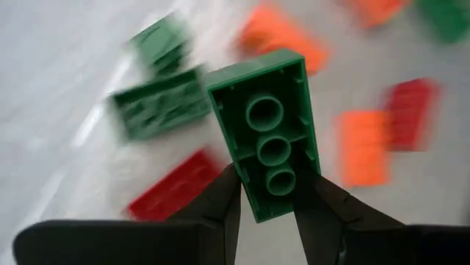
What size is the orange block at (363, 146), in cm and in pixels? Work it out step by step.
True span ≈ 6.1 cm
Edges: (363, 111), (365, 186)
Apparent span = √((365 - 363)² + (186 - 111)²) = 75 px
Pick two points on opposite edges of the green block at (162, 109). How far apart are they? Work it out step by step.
True span ≈ 3.2 cm
Edges: (153, 81), (169, 128)
Apparent span = √((169 - 153)² + (128 - 81)²) = 50 px
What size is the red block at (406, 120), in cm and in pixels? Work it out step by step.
True span ≈ 6.5 cm
Edges: (400, 150), (416, 79)
Apparent span = √((416 - 400)² + (150 - 79)²) = 73 px
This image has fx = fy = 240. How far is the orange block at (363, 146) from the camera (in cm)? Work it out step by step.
Depth = focal length · true span / apparent span = 240 · 6.1 / 75 = 19.5 cm
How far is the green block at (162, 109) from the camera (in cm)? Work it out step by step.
Depth = focal length · true span / apparent span = 240 · 3.2 / 50 = 15.4 cm
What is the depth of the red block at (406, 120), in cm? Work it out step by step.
Depth = focal length · true span / apparent span = 240 · 6.5 / 73 = 21.4 cm
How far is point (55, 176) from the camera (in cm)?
15.4
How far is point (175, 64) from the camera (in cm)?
15.5
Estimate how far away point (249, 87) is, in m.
0.090
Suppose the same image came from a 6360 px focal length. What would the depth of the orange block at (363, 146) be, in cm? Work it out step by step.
Depth = focal length · true span / apparent span = 6360 · 6.1 / 75 = 517.3 cm
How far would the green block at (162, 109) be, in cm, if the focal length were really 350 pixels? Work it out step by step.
Depth = focal length · true span / apparent span = 350 · 3.2 / 50 = 22.4 cm
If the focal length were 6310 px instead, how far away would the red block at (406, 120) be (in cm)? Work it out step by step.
Depth = focal length · true span / apparent span = 6310 · 6.5 / 73 = 561.8 cm
